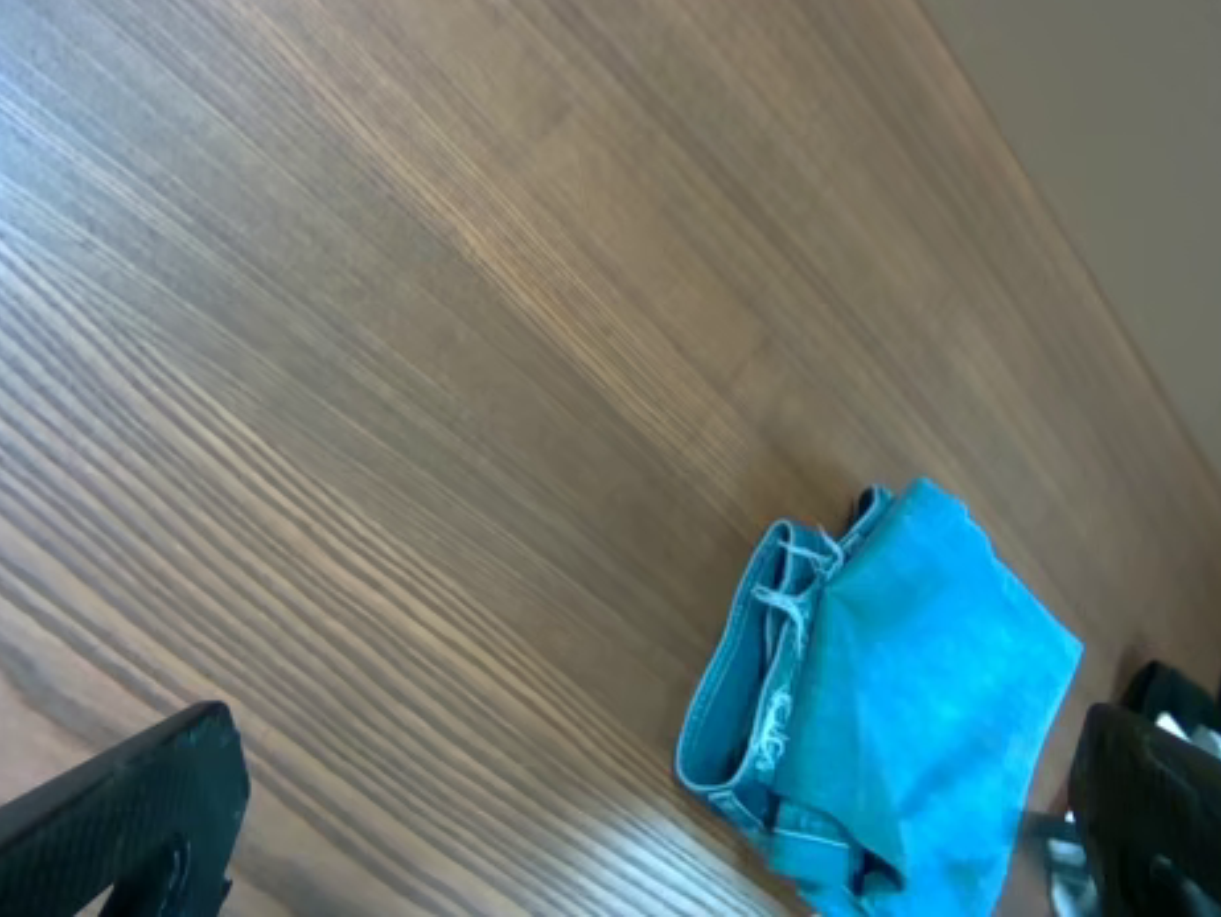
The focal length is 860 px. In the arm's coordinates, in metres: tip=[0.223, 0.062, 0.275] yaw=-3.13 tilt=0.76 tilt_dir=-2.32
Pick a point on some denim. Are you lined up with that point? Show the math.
Denim: at (889, 669)
Spot straight below the gripper: (257, 567)
Offset right in the picture: about 0.321 m
Offset up in the picture: about -0.066 m
Picture right, in the arm's axes = (cos(yaw), sin(yaw)) = (cos(-3.13), sin(-3.13)) = (-1.000, -0.012)
Picture up, in the arm's axes = (-sin(yaw), cos(yaw)) = (0.012, -1.000)
Move = offset right * picture right + offset up * picture up = 0.321 * (-1.000, -0.012) + (-0.066) * (0.012, -1.000) = (-0.322, 0.062) m
New position = tip + move = (0.223, 0.062) + (-0.322, 0.062) = (-0.099, 0.124) m
Distance to move = sqrt((-0.322)^2 + 0.062^2) = 0.328 m
Lined up (within 0.02 m)? 0.328 >= 0.02, so no
